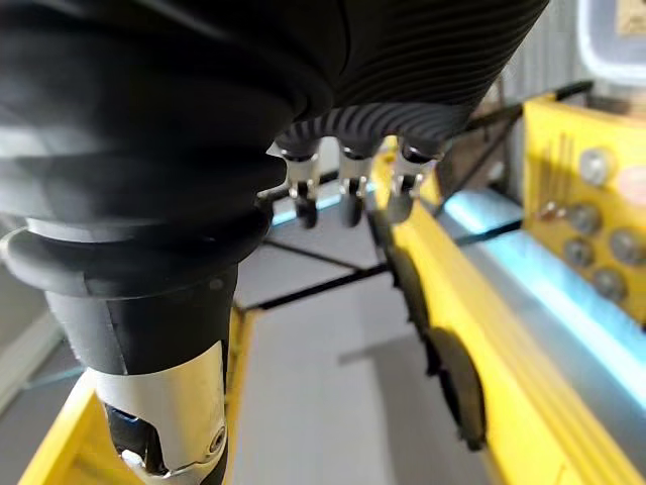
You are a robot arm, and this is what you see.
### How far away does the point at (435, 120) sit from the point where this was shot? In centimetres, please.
10 centimetres

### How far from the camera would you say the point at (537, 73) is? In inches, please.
38 inches

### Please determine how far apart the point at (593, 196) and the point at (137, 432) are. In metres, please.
0.92 metres

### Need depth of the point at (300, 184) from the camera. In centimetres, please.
16 centimetres

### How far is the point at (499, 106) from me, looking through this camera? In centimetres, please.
93 centimetres

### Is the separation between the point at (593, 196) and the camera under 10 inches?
no

